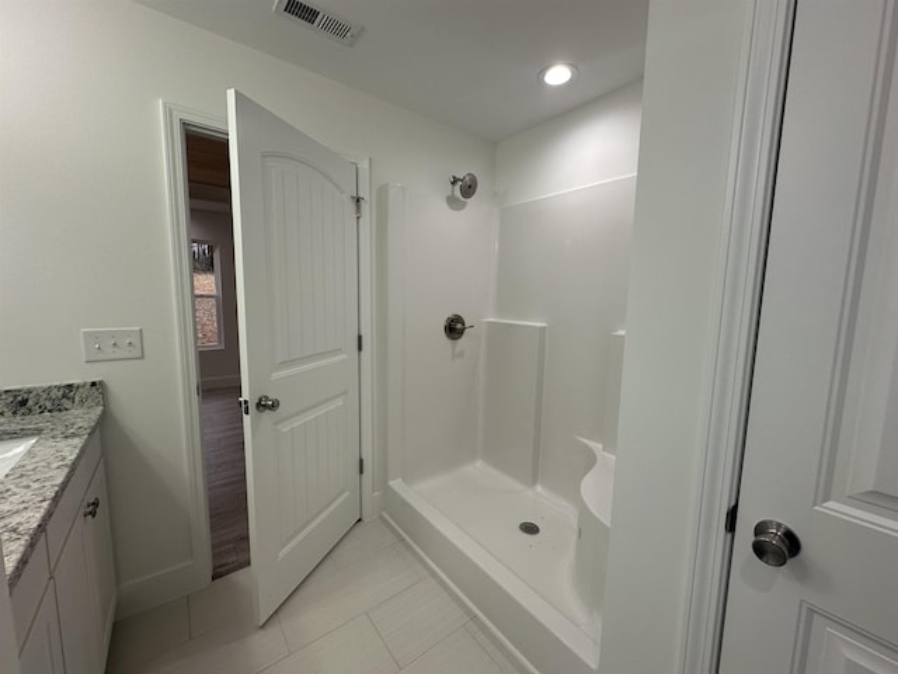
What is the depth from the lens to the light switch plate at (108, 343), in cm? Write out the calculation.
Edges: (82, 346), (142, 343)
True size parallel to the image plane ~ 22.4 cm
Size in the image = sqrt((142 - 82)**2 + (346 - 343)**2) = 60 px
Focal length ~ 360 px
Distance = focal length * true size / size in the image = 360 * 22.4 / 60 = 134.4 cm
